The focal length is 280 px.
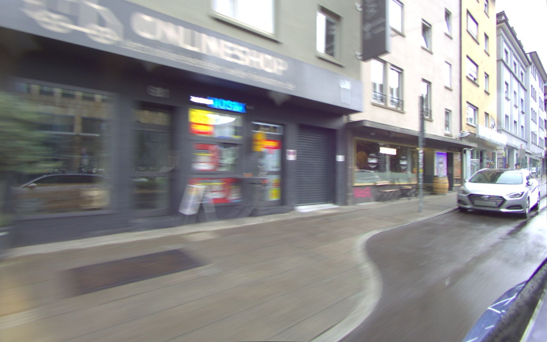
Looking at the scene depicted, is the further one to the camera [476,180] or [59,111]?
[476,180]

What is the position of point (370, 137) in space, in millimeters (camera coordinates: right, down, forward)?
(3960, -1137, 11127)

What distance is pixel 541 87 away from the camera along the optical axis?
125 feet

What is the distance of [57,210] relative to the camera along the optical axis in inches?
205

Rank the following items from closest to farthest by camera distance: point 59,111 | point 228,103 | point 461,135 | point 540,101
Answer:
point 228,103 → point 59,111 → point 461,135 → point 540,101

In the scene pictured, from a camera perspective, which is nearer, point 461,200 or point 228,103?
point 228,103

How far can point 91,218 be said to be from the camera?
5.48 m

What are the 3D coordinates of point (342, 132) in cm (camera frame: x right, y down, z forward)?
(261, -120, 1013)

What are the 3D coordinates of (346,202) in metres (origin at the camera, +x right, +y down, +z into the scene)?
(2.80, 1.23, 10.28)

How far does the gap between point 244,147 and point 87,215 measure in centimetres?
384

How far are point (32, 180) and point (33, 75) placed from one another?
2353mm

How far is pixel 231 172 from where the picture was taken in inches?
290

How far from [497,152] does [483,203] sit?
62.2 ft

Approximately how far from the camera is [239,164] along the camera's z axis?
7.49 meters

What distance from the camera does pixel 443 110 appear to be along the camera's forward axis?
15639 millimetres

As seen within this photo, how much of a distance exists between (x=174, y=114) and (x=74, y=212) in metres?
2.86

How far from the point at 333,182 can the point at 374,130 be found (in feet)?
9.24

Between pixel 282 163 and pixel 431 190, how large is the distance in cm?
1025

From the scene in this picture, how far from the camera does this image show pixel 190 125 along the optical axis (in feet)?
21.9

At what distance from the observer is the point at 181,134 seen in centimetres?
657

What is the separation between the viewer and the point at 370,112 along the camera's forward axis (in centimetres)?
1133

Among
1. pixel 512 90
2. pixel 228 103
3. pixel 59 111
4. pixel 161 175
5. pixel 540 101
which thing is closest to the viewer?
pixel 161 175

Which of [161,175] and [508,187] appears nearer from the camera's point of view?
[161,175]
